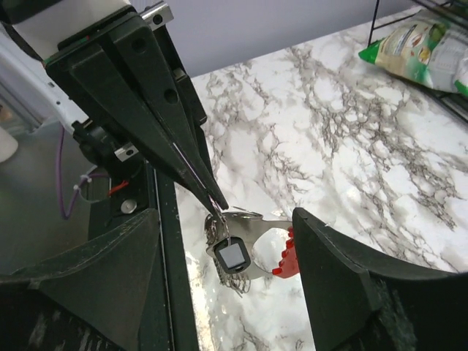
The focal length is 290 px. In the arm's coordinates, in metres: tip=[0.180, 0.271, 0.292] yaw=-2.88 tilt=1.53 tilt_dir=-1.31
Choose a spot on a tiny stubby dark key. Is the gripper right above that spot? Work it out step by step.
Tiny stubby dark key: at (232, 256)
Where the gripper would land: (239, 253)
Gap right in the picture ≈ -0.004 m
Gap up in the picture ≈ -0.001 m
Picture right, in the arm's axes = (cos(yaw), sin(yaw)) = (cos(-2.88), sin(-2.88)) = (-0.966, -0.259)
Picture up, in the arm's axes = (-sin(yaw), cos(yaw)) = (0.259, -0.966)
Move = gap right * picture right + gap up * picture up = -0.004 * (-0.966, -0.259) + (-0.001) * (0.259, -0.966) = (0.004, 0.002) m
New position = tip + move = (0.180, 0.271) + (0.004, 0.002) = (0.184, 0.273) m
Distance to move = sqrt(0.004^2 + 0.002^2) = 0.004 m
Lined up (within 0.02 m)? 0.004 < 0.02, so yes
